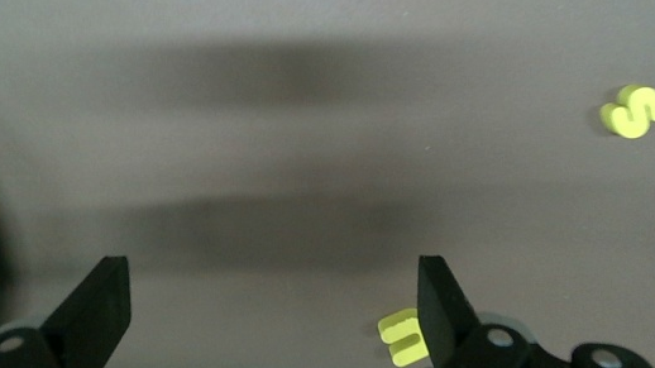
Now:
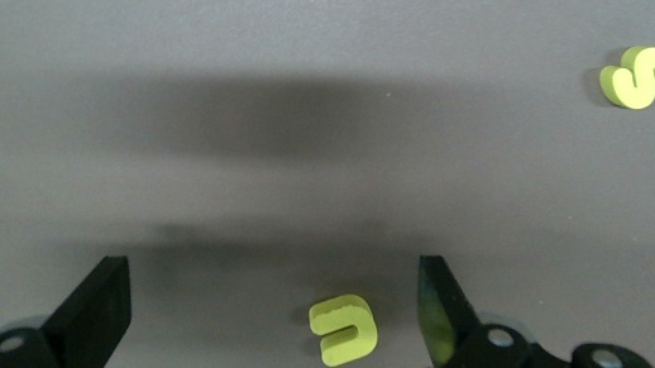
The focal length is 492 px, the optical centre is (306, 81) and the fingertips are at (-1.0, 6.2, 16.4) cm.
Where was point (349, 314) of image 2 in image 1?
[411, 325]
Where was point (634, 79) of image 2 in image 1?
[629, 114]
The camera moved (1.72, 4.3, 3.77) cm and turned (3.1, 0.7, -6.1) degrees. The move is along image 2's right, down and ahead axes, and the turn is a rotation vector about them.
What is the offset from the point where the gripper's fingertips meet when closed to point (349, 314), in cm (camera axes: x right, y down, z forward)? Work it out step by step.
In image 1: (411, 325)
Lens distortion: small
With the camera's turn undone = (411, 325) rotated by (-3.1, -0.7, 6.1) degrees = (379, 368)
Shift in y = 368 - 314 = 54 px
Pixels from centre = 368 - 81 = 287 px
Depth = (focal length * move down - pixels from centre * move ahead) / shift = (492 * 4.3 - 287 * 3.77) / 54 = (2115.6 - 1081.99) / 54 = 1033.61 / 54 = 19.1 cm
Right of the camera = (x - centre x) * depth / focal length = (349 - 306) * 19.1 / 492 = 1.7 cm
Down from the camera = (y - centre y) * depth / focal length = (314 - 81) * 19.1 / 492 = 9.0 cm
From the fingertips = (right, down, depth) - fingertips = (1.7, 9.0, 19.1) - (-1.0, 6.2, 16.4) = (2.7, 2.8, 2.7) cm
Between the fingers? no
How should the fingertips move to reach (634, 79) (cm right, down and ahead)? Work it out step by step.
In image 1: (629, 114)
Lens distortion: small
With the camera's turn undone = (629, 114) rotated by (-3.1, -0.7, 6.1) degrees = (616, 174)
Shift in y = 174 - 79 = 95 px
Pixels from centre = 174 - 81 = 93 px
Depth = (focal length * move down - pixels from centre * move ahead) / shift = (492 * 4.3 - 93 * 3.77) / 95 = (2115.6 - 350.61) / 95 = 1764.99 / 95 = 18.6 cm
Right of the camera: about 12.6 cm
Down from the camera: about -0.1 cm
From the fingertips = (right, down, depth) - fingertips = (12.6, -0.1, 18.6) - (-1.0, 6.2, 16.4) = (13.6, -6.3, 2.2) cm
Between the fingers? no
